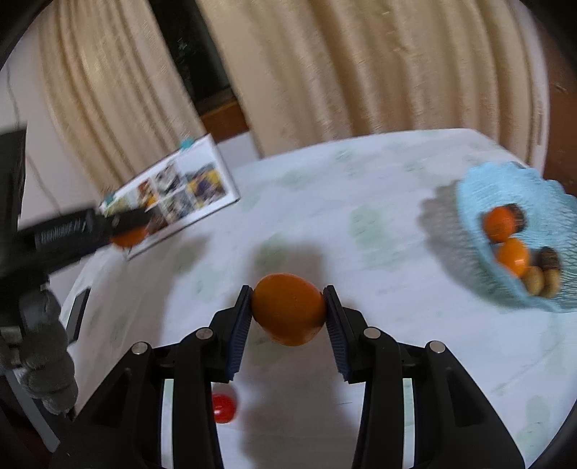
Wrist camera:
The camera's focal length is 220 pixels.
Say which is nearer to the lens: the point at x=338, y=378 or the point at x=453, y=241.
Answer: The point at x=338, y=378
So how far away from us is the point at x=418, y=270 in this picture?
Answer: 7.4 inches
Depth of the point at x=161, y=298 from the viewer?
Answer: 10.8 inches
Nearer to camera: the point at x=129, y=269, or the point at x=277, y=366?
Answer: The point at x=277, y=366
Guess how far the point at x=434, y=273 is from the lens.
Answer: 7.0 inches
